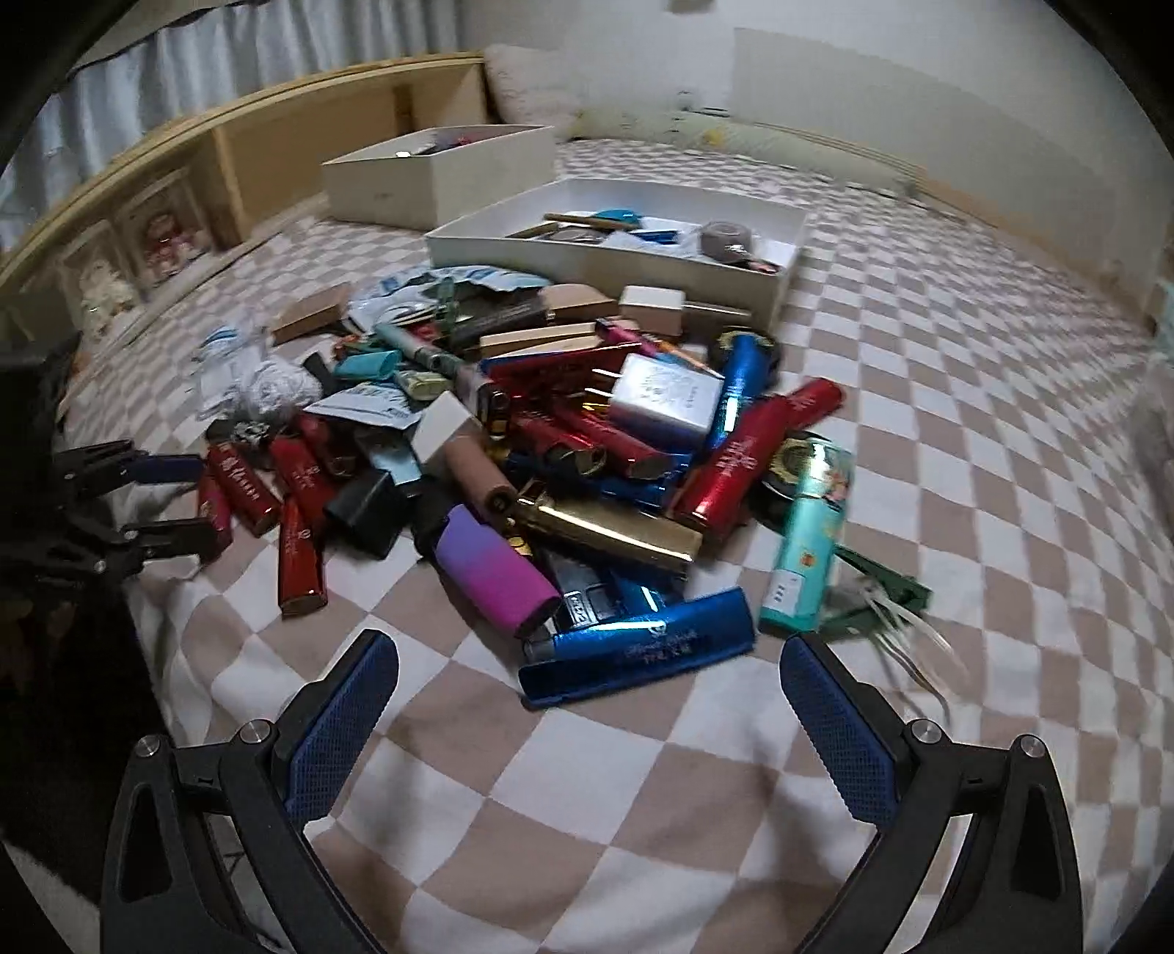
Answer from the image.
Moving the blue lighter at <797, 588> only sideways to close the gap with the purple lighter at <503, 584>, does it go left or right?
left
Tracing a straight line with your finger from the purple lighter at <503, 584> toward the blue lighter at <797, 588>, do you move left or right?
right
